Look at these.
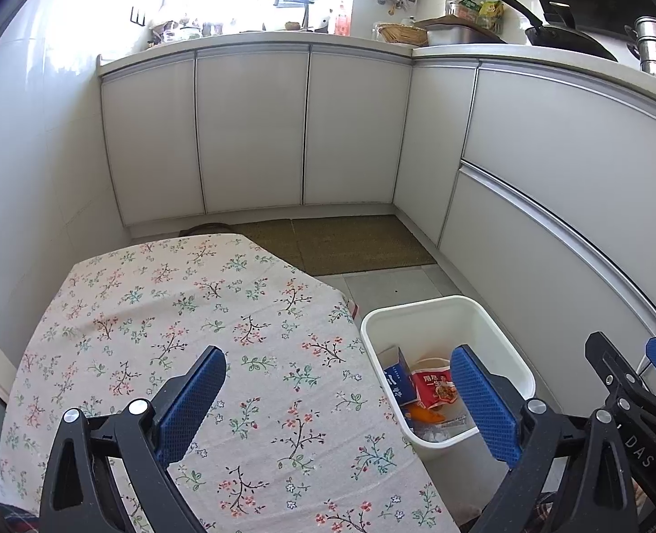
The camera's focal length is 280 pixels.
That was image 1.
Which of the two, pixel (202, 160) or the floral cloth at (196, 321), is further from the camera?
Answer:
Pixel (202, 160)
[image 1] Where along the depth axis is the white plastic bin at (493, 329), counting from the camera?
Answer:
14.9 inches
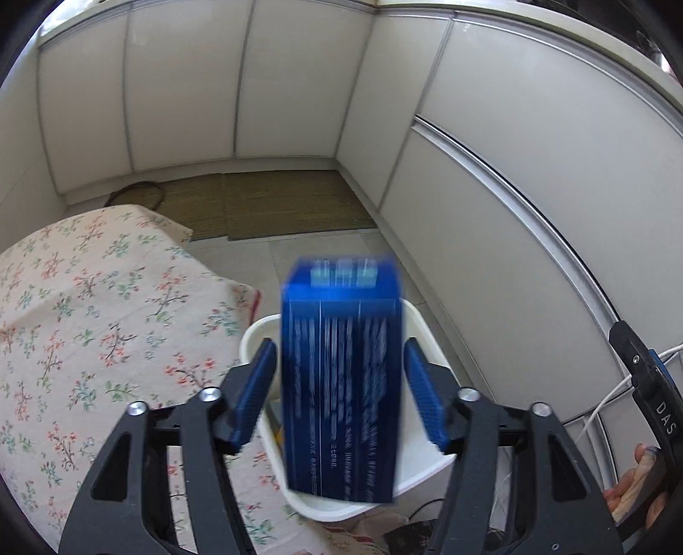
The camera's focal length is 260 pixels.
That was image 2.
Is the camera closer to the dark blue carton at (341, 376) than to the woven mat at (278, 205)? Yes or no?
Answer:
Yes
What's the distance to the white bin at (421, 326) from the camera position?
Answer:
12.5 inches
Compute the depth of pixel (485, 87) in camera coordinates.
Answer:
13.7 inches
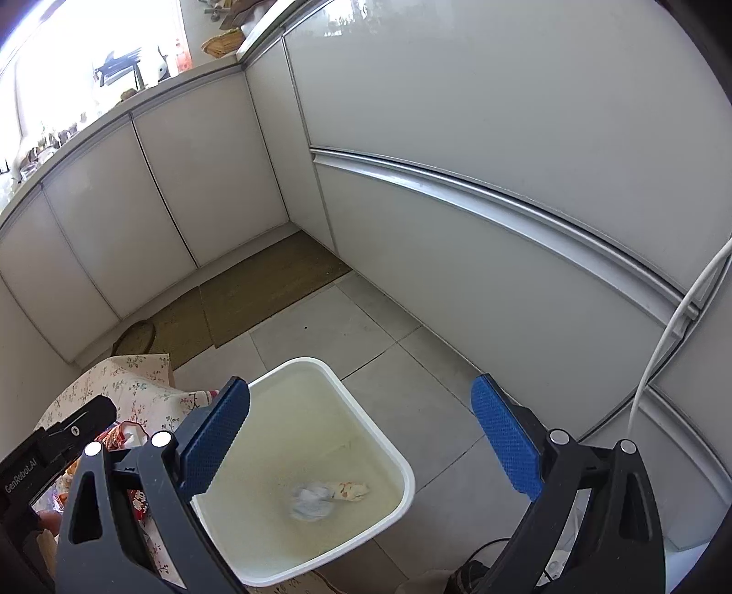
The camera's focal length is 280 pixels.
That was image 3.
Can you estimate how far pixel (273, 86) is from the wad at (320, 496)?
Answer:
35.5 inches
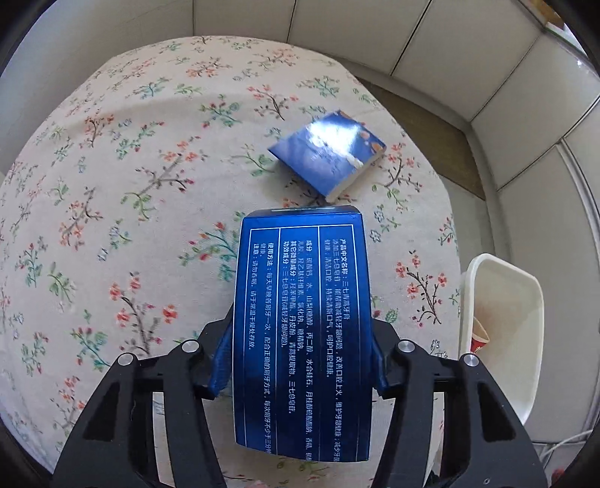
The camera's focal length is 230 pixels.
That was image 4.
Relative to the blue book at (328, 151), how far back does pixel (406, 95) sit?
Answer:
21.7 inches
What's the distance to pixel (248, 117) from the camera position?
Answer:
7.1 inches
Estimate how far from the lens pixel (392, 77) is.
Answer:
25.7 inches
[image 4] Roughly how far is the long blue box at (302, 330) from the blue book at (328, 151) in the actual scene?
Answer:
5.0 inches
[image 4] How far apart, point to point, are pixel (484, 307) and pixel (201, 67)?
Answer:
20.8 inches
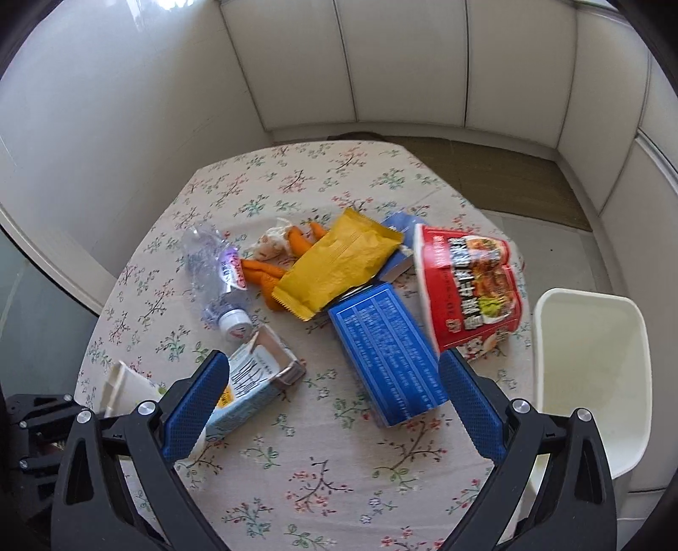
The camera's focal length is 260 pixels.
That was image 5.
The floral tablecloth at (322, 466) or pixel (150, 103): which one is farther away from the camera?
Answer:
Pixel (150, 103)
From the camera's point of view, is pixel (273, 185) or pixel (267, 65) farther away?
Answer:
Pixel (267, 65)
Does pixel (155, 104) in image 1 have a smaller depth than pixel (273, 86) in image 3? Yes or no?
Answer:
No
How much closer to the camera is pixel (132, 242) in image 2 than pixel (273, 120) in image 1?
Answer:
23.2 inches
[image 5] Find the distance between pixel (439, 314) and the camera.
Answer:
7.3 inches
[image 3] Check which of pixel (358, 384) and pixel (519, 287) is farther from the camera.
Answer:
Pixel (358, 384)
